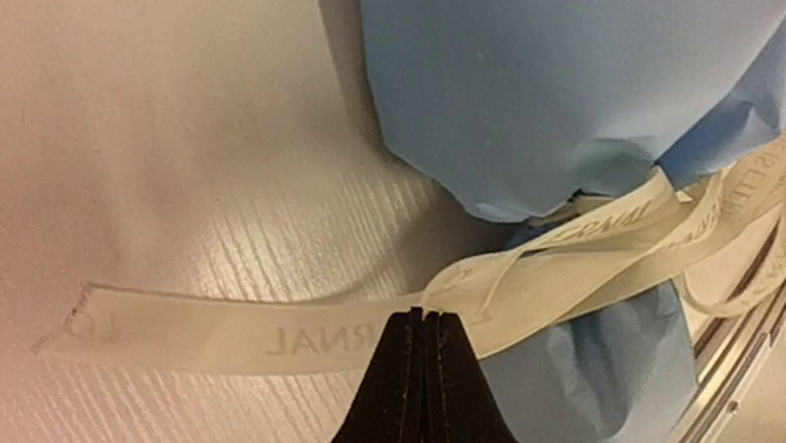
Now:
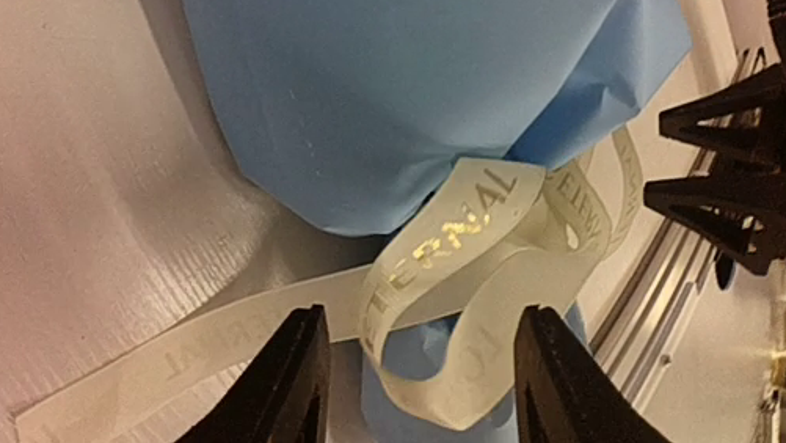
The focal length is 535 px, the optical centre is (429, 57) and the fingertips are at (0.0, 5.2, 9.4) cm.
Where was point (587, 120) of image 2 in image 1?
[730, 138]
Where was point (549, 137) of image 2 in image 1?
[693, 151]
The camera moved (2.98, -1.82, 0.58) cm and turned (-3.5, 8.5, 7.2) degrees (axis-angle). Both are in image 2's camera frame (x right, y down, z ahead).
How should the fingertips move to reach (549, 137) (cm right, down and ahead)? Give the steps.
Match in image 1: (693, 151)
Lens distortion: too large to triangulate
Estimated depth ≈ 16.5 cm
Right of the camera = (x - centre x) · depth / focal length = (549 - 429) · 16.5 / 535 = 3.7 cm
Down from the camera = (y - centre y) · depth / focal length = (137 - 57) · 16.5 / 535 = 2.5 cm
Offset = (right, down, depth) - fingertips = (3.7, 2.5, 16.5) - (0.0, 5.2, 9.4) = (3.7, -2.7, 7.1) cm
Would closing now pinch that exact spot? no
